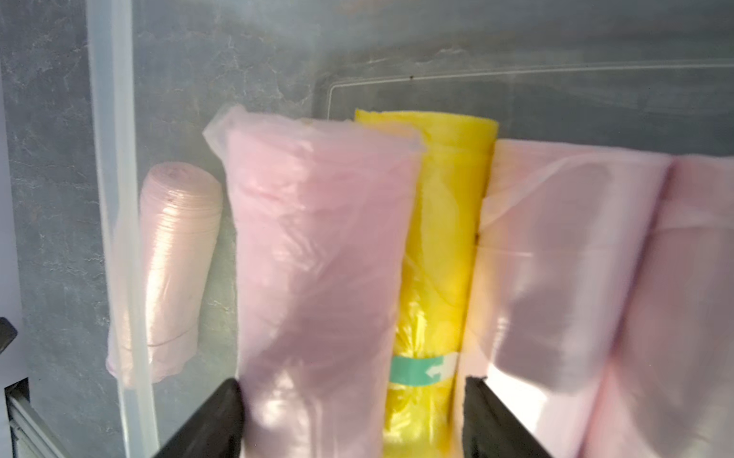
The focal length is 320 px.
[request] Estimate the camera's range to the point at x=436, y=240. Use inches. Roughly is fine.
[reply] I'd estimate 4 inches.
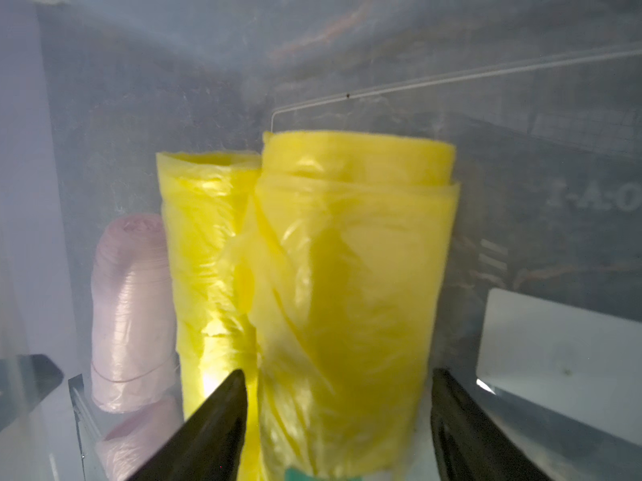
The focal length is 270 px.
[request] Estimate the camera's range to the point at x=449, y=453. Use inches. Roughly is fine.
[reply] I'd estimate 3 inches.
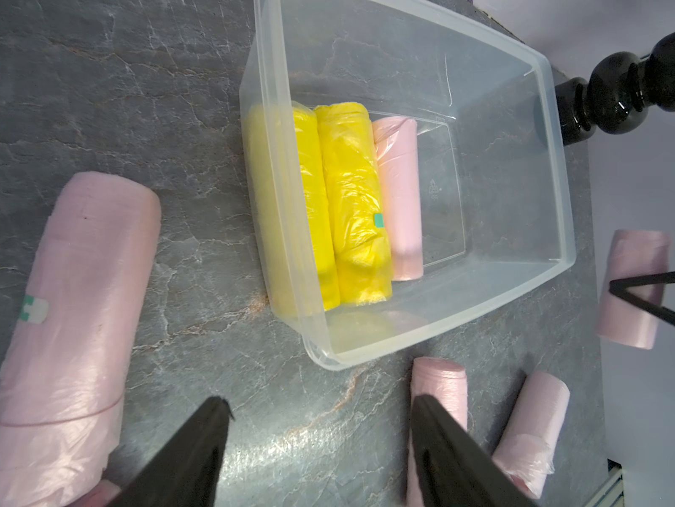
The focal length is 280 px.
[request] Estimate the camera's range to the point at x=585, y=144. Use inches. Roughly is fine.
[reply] I'd estimate 24 inches.
